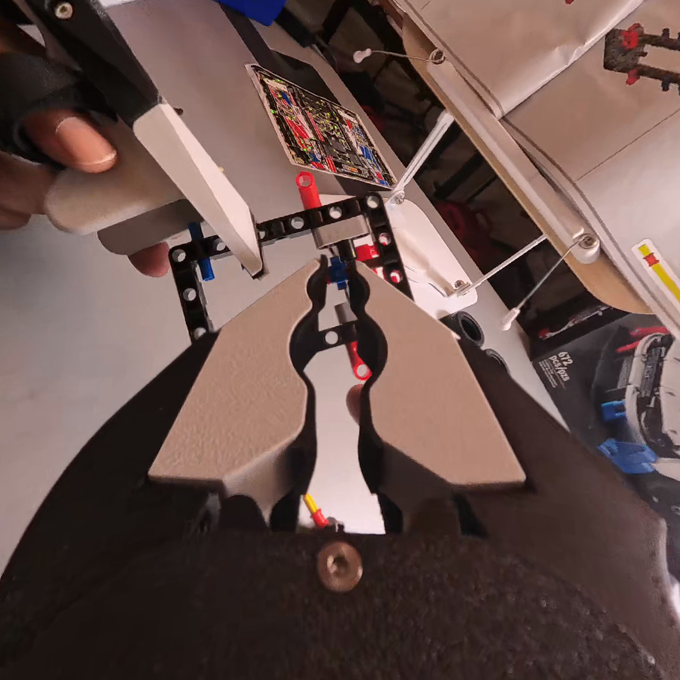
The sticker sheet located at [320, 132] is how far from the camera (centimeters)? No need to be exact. It's about 46 centimeters away.
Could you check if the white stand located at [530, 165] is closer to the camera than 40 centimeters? Yes.
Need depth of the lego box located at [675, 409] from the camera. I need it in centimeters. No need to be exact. It's 40 centimeters away.
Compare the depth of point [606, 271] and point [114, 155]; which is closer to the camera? The closer one is point [114, 155].
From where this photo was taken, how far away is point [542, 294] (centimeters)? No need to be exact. Depth: 225 centimeters.
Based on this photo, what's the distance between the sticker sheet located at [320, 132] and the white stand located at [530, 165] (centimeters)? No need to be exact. Just about 28 centimeters.
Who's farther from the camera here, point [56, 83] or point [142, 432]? Point [56, 83], I'd say.
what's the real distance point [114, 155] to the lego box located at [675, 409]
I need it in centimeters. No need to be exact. 52 centimeters
